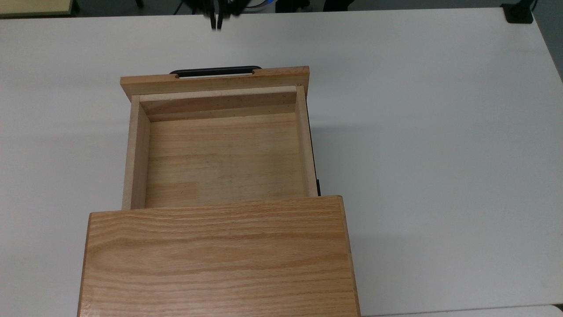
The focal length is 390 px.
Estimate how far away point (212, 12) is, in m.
0.663
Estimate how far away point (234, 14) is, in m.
0.660
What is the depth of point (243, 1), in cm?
63.1
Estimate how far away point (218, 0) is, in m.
0.625
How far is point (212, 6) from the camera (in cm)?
66.6
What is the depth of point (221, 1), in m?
0.627
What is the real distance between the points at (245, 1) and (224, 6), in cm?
3.6
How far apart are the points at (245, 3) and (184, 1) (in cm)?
9.9
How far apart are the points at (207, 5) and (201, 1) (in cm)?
2.9
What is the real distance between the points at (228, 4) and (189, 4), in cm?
6.6
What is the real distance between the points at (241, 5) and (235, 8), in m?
0.013
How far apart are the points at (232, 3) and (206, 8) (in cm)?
4.5
